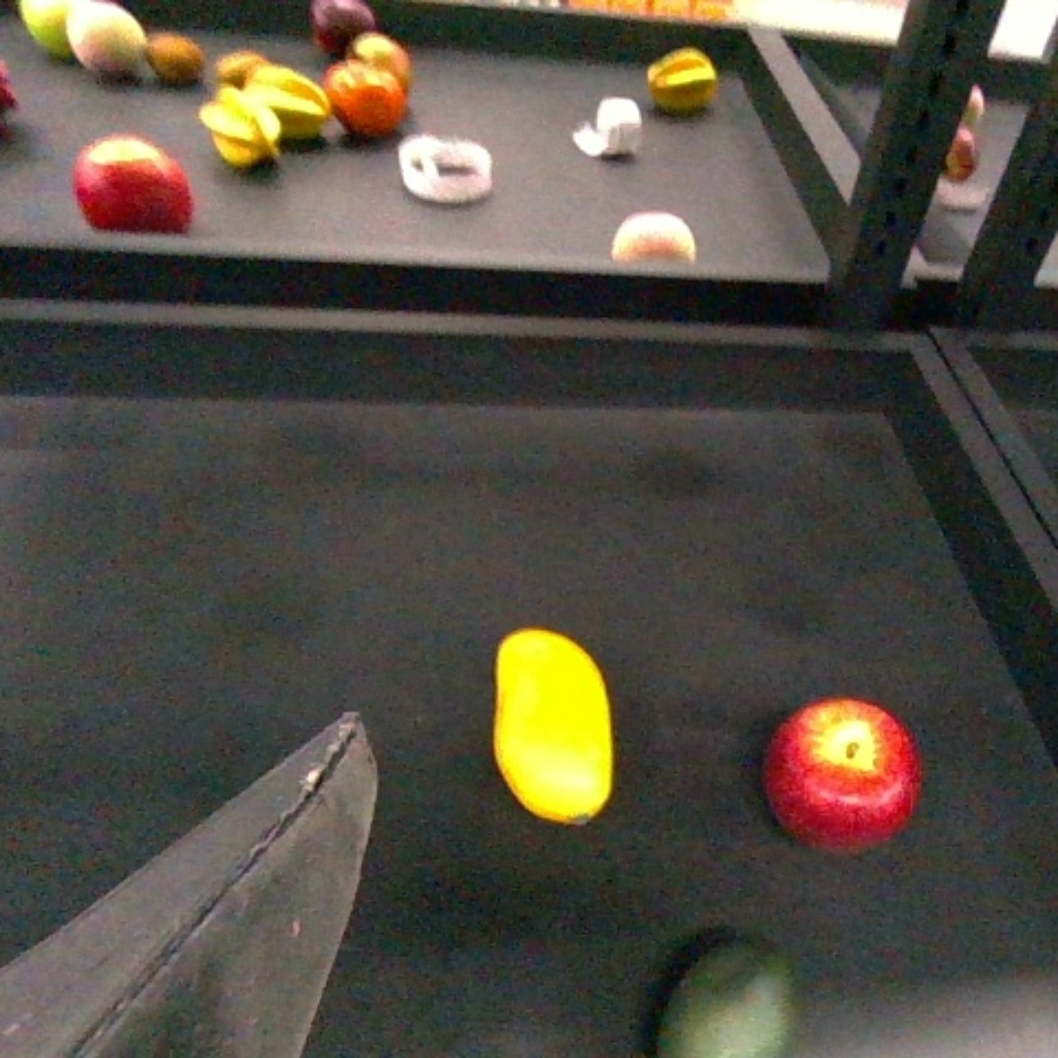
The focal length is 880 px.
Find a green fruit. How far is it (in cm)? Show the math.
Pixel: (728, 1003)
Edges: (662, 996), (794, 996)
Apparent span = 794 - 662 = 132 px
True span ≈ 6.0 cm
Depth = focal length × true span / apparent span = 880 × 6.0 / 132 = 40.0 cm
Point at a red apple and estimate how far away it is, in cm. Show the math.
Pixel: (843, 772)
Edges: (763, 774), (920, 774)
Apparent span = 920 - 763 = 157 px
True span ≈ 8.0 cm
Depth = focal length × true span / apparent span = 880 × 8.0 / 157 = 44.8 cm
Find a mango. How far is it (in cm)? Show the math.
Pixel: (554, 724)
Edges: (553, 631), (553, 821)
Apparent span = 821 - 631 = 190 px
True span ≈ 10.8 cm
Depth = focal length × true span / apparent span = 880 × 10.8 / 190 = 50.0 cm
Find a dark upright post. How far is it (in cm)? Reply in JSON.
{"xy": [900, 157], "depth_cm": 63.6}
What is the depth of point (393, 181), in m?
0.939
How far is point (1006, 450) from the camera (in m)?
0.652
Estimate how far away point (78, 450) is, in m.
0.617
